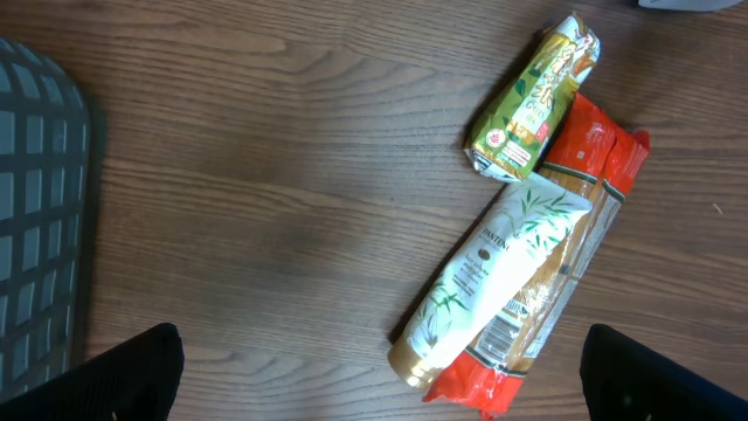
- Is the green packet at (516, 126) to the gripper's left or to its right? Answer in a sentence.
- From the hand's current position, the green packet at (516, 126) is to the right.
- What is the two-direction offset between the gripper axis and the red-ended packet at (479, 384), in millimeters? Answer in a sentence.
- The sideways and vertical offset from the gripper's axis to the red-ended packet at (479, 384) is 93 millimeters to the right and 211 millimeters down.
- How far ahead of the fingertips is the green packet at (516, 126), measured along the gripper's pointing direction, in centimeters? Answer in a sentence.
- In the gripper's forward direction, the gap from the tips to the green packet at (516, 126) measures 23.0 centimeters.
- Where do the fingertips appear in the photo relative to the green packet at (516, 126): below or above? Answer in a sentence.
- The fingertips appear below the green packet at (516, 126) in the photo.
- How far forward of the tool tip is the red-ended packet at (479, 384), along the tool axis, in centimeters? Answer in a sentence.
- The approach depth from the fingertips to the red-ended packet at (479, 384) is about 16.2 centimeters.
